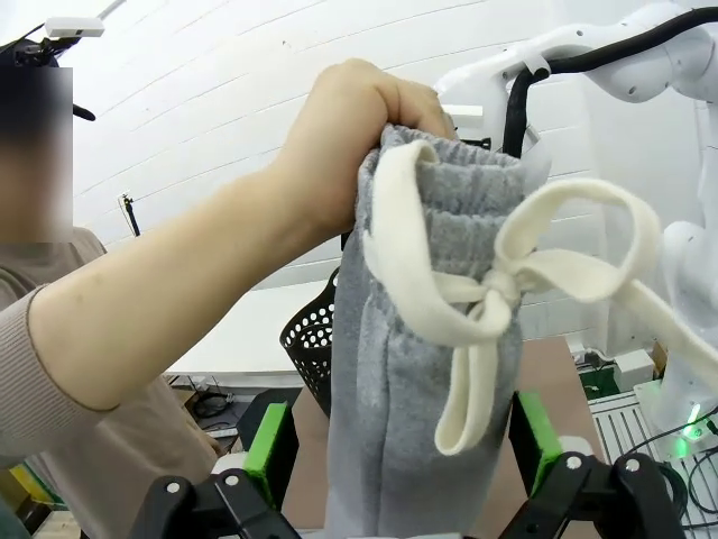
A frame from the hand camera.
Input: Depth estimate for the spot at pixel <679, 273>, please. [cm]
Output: 52.6
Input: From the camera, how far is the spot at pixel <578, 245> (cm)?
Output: 160.3
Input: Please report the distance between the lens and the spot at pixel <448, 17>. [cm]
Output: 142.3
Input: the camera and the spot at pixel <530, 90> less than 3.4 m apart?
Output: yes
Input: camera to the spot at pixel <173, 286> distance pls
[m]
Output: 0.176
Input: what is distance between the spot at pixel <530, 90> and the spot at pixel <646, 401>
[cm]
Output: 123.3
